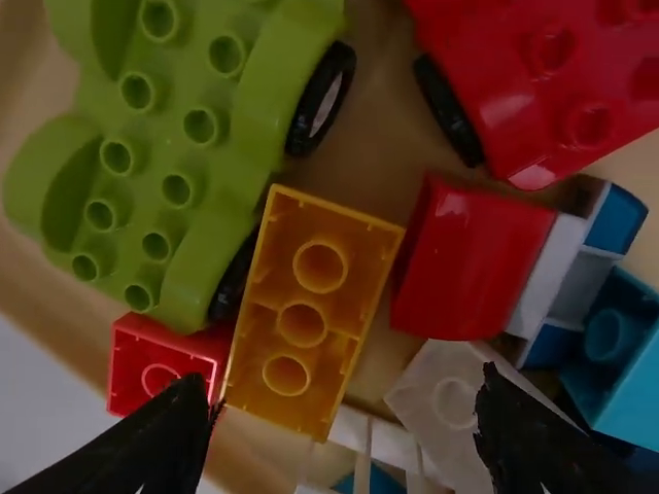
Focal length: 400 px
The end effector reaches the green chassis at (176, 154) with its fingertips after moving 4.1 centimetres left, 5.0 centimetres up and 3.0 centimetres forward.
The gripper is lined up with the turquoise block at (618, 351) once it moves 6.4 centimetres right and 1.1 centimetres up.
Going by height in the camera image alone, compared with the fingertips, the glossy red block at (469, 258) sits higher.
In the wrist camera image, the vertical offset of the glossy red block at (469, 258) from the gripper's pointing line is 3.2 centimetres up.
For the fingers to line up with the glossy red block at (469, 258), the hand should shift 2.8 centimetres right.
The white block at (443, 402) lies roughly 3.0 centimetres from the fingertips.
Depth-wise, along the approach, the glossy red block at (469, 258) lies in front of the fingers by 0.8 centimetres.
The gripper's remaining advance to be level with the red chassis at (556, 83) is 1.1 centimetres.
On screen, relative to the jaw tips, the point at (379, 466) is lower.
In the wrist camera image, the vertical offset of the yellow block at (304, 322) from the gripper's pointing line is 1.1 centimetres up.
